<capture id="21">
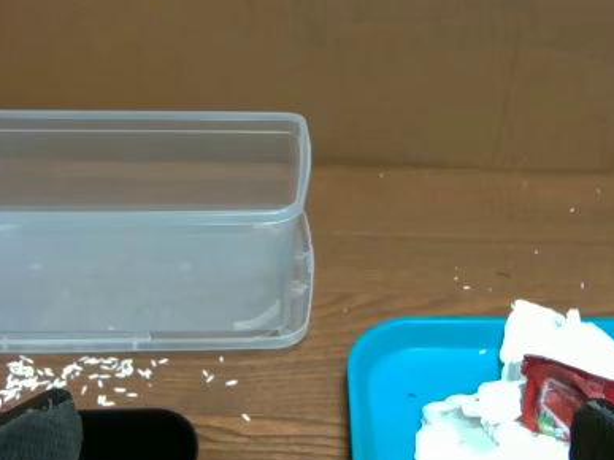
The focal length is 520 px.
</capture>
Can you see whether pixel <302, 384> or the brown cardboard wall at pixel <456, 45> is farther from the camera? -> The brown cardboard wall at pixel <456, 45>.
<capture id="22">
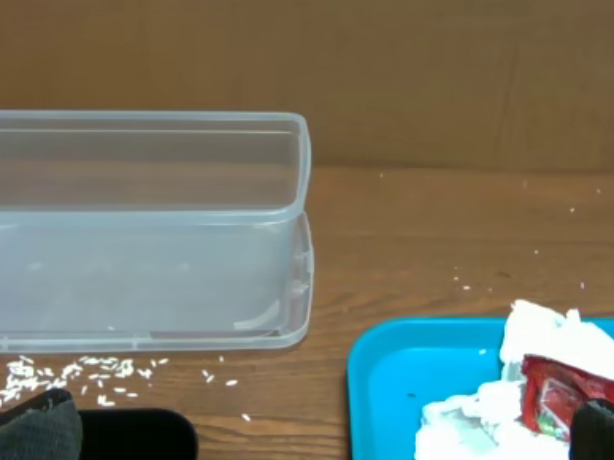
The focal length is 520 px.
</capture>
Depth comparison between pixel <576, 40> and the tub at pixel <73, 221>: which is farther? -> Pixel <576, 40>.
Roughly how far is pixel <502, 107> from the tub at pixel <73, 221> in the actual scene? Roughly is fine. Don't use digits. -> Forty-six centimetres.
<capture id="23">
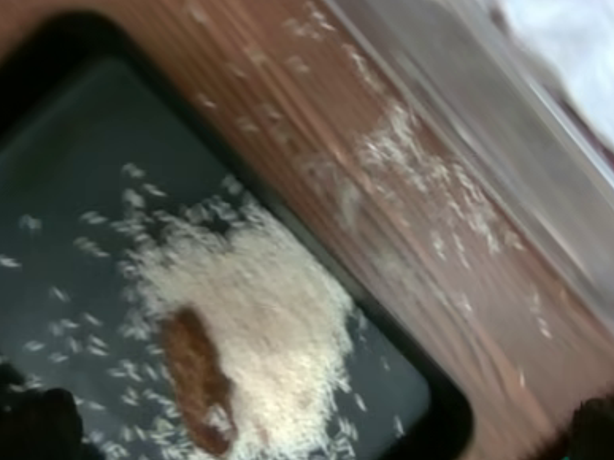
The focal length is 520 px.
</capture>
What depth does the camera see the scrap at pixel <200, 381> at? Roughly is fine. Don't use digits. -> Twenty-six centimetres.
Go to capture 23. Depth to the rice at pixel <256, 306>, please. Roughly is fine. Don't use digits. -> Twenty-seven centimetres.
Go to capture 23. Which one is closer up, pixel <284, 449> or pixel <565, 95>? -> Pixel <565, 95>.
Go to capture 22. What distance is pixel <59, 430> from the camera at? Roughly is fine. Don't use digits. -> Nine centimetres.
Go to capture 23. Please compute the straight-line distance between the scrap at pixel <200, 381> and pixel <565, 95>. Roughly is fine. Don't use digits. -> Twenty-two centimetres.
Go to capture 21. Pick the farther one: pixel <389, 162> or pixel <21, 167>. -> Pixel <389, 162>.
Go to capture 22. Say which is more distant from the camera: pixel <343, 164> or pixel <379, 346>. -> Pixel <343, 164>.
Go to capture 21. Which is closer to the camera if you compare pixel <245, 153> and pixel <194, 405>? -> Pixel <194, 405>.
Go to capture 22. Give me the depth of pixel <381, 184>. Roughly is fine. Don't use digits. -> Fifty-eight centimetres.
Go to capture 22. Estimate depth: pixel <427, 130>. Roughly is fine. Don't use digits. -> Fifty-nine centimetres.
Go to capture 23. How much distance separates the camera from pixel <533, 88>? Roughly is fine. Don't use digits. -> Twenty-one centimetres.
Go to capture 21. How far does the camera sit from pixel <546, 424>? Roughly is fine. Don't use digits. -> Twenty-nine centimetres.
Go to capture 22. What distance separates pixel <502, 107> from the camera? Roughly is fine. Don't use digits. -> Fifty-seven centimetres.
